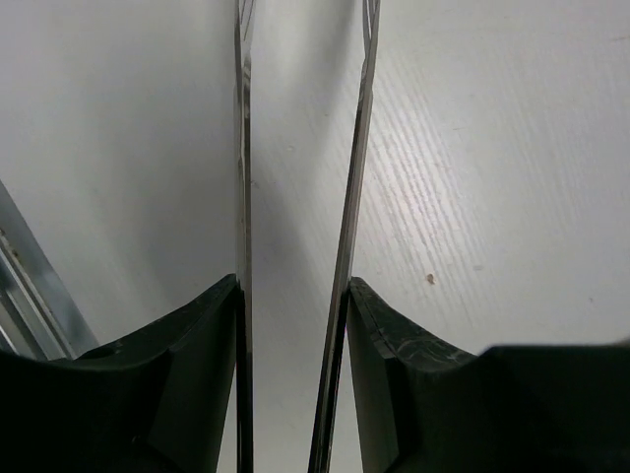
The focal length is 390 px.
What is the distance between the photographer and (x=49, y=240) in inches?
9.01

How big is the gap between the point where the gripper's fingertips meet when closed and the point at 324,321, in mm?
97

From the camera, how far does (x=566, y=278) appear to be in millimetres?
233

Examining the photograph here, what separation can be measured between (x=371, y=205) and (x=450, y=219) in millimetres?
47

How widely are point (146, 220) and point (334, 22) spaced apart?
0.499ft

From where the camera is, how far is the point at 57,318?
0.241m

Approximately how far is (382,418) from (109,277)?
20.7 centimetres

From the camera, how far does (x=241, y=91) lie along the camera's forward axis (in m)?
0.211

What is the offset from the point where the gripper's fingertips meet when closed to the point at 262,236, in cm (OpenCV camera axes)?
(-2.1, -1.9, 7.9)

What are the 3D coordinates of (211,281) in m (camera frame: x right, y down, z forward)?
(-0.058, 0.025, 0.234)

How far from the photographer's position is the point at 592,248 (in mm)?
229

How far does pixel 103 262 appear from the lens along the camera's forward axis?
0.760 ft

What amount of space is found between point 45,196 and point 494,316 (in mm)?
279

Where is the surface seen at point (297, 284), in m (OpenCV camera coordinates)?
(-0.006, 0.027, 0.234)

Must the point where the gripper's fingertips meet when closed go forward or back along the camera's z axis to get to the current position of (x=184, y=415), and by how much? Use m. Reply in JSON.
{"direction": "back", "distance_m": 0.066}

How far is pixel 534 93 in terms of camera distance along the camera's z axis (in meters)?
0.211

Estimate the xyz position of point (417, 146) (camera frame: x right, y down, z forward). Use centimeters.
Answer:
(6.2, -5.3, 21.7)

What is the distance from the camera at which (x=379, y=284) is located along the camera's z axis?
0.234 m

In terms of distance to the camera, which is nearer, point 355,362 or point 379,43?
point 355,362

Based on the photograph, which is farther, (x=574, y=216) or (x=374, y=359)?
(x=574, y=216)

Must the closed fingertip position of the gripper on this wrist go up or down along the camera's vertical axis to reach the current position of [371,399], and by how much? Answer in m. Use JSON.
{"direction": "down", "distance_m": 0.021}

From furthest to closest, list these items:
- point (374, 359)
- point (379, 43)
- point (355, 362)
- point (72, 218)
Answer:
point (72, 218) > point (379, 43) > point (355, 362) > point (374, 359)

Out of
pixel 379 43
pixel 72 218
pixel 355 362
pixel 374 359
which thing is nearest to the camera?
pixel 374 359

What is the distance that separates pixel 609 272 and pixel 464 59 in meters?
0.155

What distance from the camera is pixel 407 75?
20.9cm

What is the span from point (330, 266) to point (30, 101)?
19.3 cm

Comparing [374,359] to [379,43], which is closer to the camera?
[374,359]
